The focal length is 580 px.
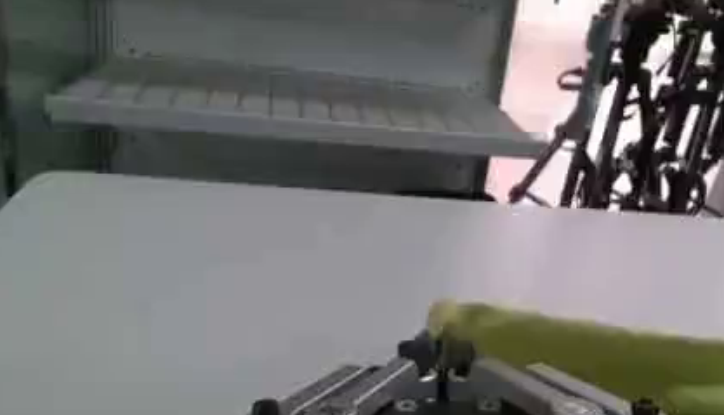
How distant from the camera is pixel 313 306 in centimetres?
40.5

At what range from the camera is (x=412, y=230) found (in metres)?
0.538

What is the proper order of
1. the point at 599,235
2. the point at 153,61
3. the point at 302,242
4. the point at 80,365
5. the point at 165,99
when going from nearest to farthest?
1. the point at 80,365
2. the point at 302,242
3. the point at 599,235
4. the point at 165,99
5. the point at 153,61

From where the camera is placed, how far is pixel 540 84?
1465 mm

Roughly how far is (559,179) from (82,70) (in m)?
1.176

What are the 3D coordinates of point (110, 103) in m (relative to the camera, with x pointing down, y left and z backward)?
(-0.178, 0.427, -1.007)

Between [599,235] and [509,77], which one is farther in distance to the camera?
[509,77]

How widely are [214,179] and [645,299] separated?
1.116 metres

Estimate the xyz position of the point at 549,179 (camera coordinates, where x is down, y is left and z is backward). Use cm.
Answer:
(-7.7, -52.2, -155.8)

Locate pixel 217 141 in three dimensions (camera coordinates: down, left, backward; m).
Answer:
(-0.155, 0.335, -1.371)

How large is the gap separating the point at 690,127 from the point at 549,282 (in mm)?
1180

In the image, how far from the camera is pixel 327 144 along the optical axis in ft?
4.626

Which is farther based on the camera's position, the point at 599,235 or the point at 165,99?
the point at 165,99

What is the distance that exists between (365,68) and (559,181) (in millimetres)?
621

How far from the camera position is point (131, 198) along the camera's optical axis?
52.3cm

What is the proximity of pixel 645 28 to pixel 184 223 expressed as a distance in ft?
3.671

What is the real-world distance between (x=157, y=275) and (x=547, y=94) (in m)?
1.284

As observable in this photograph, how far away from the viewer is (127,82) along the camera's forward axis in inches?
44.27

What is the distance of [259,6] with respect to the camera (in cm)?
129.8

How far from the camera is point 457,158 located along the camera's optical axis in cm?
147.2

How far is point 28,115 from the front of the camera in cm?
94.5

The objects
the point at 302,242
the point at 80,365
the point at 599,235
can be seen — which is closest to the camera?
the point at 80,365

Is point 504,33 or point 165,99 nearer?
point 165,99
